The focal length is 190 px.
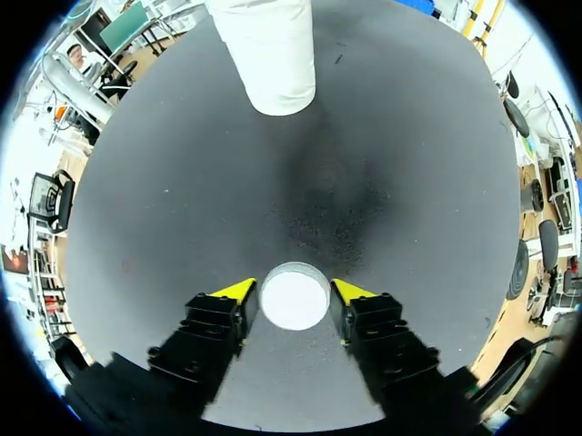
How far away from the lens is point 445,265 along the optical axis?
12.1cm

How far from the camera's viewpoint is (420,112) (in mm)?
148

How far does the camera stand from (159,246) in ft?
0.488

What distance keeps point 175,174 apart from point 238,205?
82mm

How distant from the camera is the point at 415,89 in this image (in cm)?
15.4

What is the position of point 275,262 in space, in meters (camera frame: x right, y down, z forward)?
(-0.014, 0.035, 0.137)

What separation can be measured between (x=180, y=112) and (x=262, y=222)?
17.5 cm

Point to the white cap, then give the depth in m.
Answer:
(295,296), 0.093 m

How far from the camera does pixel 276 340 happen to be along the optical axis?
0.411 feet

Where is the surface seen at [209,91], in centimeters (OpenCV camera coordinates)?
(-10.2, -14.6, 17.8)

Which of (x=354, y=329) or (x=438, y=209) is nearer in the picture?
(x=354, y=329)

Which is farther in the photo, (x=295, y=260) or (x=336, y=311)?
(x=295, y=260)

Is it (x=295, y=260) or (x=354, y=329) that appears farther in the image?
(x=295, y=260)

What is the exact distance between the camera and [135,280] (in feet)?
0.479

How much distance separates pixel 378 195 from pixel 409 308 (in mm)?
95

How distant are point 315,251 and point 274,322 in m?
0.060

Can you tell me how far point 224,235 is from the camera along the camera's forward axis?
14.4cm

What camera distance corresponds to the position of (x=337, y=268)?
0.432 feet
